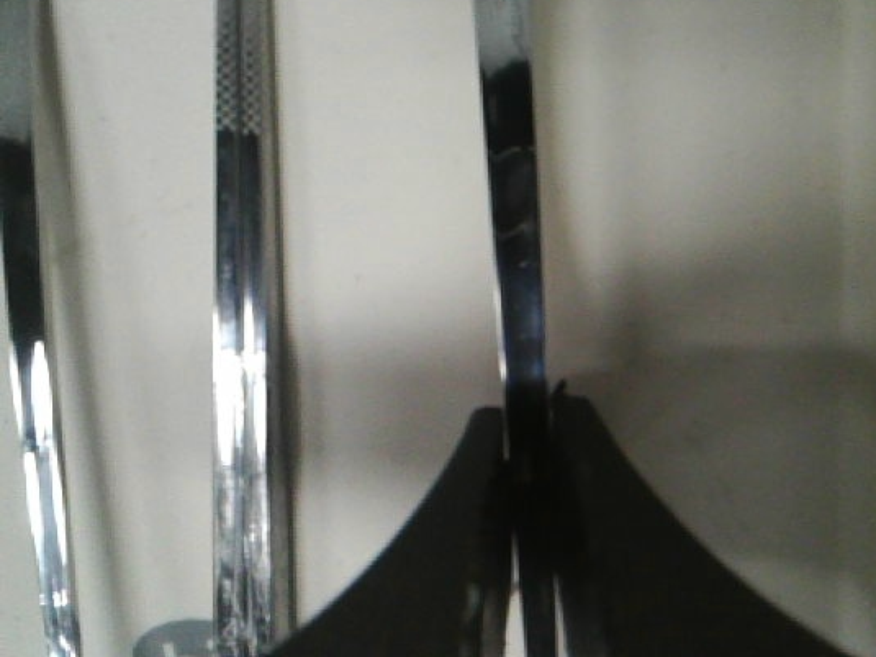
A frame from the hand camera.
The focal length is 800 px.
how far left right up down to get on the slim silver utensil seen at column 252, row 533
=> 4.9cm to the left; 2.5cm down.
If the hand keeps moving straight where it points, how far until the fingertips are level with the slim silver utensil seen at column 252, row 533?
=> 1.5cm.
